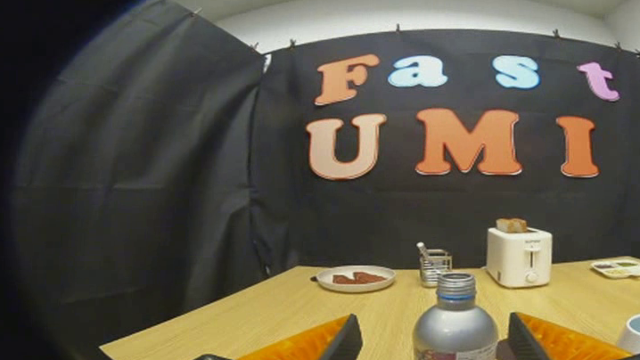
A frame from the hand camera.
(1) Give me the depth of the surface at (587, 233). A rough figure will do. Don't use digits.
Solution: fifty-six centimetres
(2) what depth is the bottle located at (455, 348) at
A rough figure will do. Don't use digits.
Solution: sixteen centimetres
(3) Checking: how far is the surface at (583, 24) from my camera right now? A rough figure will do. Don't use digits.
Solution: seventy centimetres
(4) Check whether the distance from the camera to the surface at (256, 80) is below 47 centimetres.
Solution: no
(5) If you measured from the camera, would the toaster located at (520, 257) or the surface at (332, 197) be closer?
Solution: the toaster located at (520, 257)
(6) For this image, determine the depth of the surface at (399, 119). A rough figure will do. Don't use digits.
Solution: eighty-five centimetres
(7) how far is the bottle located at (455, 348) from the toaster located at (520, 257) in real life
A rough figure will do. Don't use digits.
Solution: forty-three centimetres
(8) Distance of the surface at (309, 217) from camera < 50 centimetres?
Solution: no
